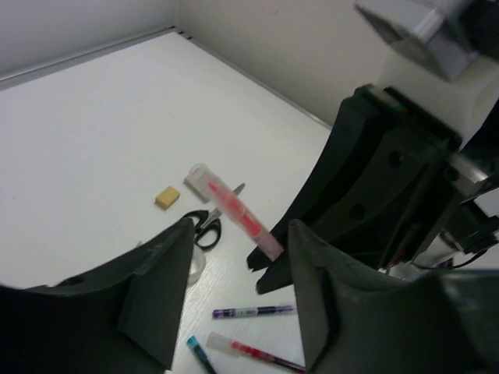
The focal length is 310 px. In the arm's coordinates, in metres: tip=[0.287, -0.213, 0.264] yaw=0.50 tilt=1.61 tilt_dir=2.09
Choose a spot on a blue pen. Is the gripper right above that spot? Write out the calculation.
Blue pen: pixel (192, 344)
Where the gripper would land: (239, 224)
Error right in the picture ≈ 0.023 m, ignoring height (the point only appears left of the landing spot because of the viewpoint)
Error up in the picture ≈ 0.013 m, ignoring height (the point only appears below the landing spot because of the viewpoint)
Picture right, in the arm's axes = (cos(yaw), sin(yaw)) = (cos(0.50), sin(0.50)) = (0.878, 0.479)
Picture up, in the arm's axes = (-sin(yaw), cos(yaw)) = (-0.479, 0.878)
Move = error right × picture right + error up × picture up = 0.023 × (0.878, 0.479) + 0.013 × (-0.479, 0.878) = (0.014, 0.022) m
Target = tip + move = (0.287, -0.213) + (0.014, 0.022) = (0.301, -0.191) m
Distance to move = √(0.014² + 0.022²) = 0.026 m
Lined up (within 0.02 m)? 0.026 ≥ 0.02, so no
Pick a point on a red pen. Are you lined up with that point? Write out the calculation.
Red pen: pixel (219, 342)
Where the gripper would land: (239, 224)
Error right in the picture ≈ 0.055 m, ignoring height (the point only appears left of the landing spot because of the viewpoint)
Error up in the picture ≈ 0.020 m, ignoring height (the point only appears below the landing spot because of the viewpoint)
Picture right, in the arm's axes = (cos(yaw), sin(yaw)) = (cos(0.50), sin(0.50)) = (0.878, 0.479)
Picture up, in the arm's axes = (-sin(yaw), cos(yaw)) = (-0.479, 0.878)
Move = error right × picture right + error up × picture up = 0.055 × (0.878, 0.479) + 0.020 × (-0.479, 0.878) = (0.039, 0.044) m
Target = tip + move = (0.287, -0.213) + (0.039, 0.044) = (0.326, -0.169) m
Distance to move = √(0.039² + 0.044²) = 0.059 m
Lined up (within 0.02 m)? 0.059 ≥ 0.02, so no
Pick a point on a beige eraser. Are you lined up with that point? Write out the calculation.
Beige eraser: pixel (170, 195)
Where the gripper would land: (239, 224)
Error right in the picture ≈ -0.038 m
Error up in the picture ≈ 0.214 m
Picture right, in the arm's axes = (cos(yaw), sin(yaw)) = (cos(0.50), sin(0.50)) = (0.878, 0.479)
Picture up, in the arm's axes = (-sin(yaw), cos(yaw)) = (-0.479, 0.878)
Move = error right × picture right + error up × picture up = -0.038 × (0.878, 0.479) + 0.214 × (-0.479, 0.878) = (-0.136, 0.170) m
Target = tip + move = (0.287, -0.213) + (-0.136, 0.170) = (0.151, -0.043) m
Distance to move = √((-0.136)² + 0.170²) = 0.218 m
Lined up (within 0.02 m)? 0.218 ≥ 0.02, so no
